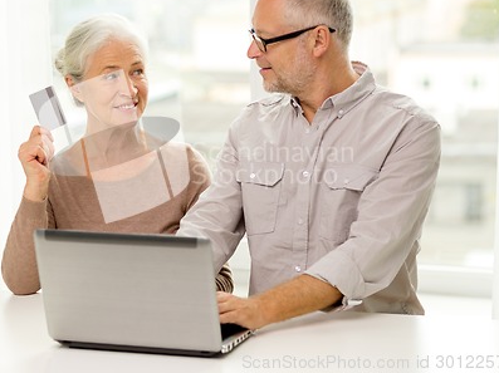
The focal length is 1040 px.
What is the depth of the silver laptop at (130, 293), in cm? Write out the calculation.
Endpoints: (46, 323), (252, 332)
True size ≈ 34.2 cm
Apparent size = √((252 − 46)² + (332 − 323)²) = 206 px
Distance = focal length × true size ÷ apparent size = 1040 × 34.2 ÷ 206 = 172.7 cm
